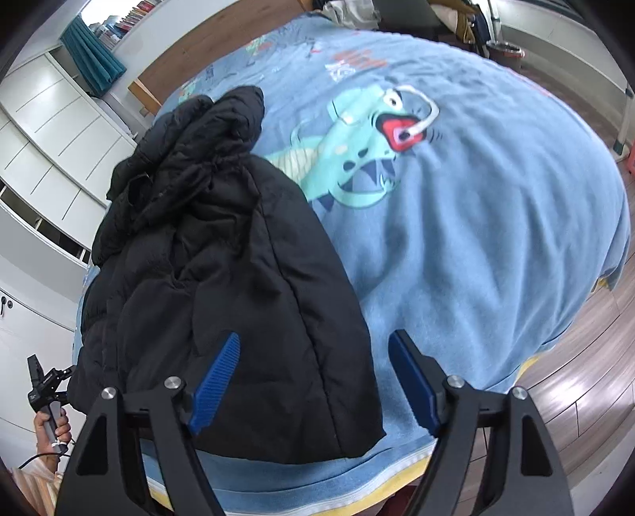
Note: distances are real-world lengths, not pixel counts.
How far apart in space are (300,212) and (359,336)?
0.100 metres

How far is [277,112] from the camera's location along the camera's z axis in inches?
15.17

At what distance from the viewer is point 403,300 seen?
0.576 ft

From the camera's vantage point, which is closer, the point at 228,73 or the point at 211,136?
the point at 211,136

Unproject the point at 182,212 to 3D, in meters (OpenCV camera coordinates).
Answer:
(-0.164, -0.069, 0.268)

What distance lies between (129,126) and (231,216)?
2.501 metres

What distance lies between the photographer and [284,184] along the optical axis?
202 mm

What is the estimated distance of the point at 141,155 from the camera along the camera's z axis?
1.013 ft

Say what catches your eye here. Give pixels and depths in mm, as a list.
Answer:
- black puffer jacket (222,278): 196 mm
- blue bedspread (476,238): 164 mm

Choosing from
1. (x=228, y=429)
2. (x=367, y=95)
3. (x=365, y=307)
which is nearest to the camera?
(x=228, y=429)

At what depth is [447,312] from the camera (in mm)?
155

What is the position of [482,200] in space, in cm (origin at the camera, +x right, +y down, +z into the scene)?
(14.5, -5.8, 16.9)

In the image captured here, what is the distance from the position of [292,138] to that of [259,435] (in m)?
0.335

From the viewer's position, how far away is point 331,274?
0.150 meters

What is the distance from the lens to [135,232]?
30.4cm

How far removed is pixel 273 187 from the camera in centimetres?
19.5

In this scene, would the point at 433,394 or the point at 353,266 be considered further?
the point at 353,266

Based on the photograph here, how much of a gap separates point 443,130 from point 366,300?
21.0 centimetres
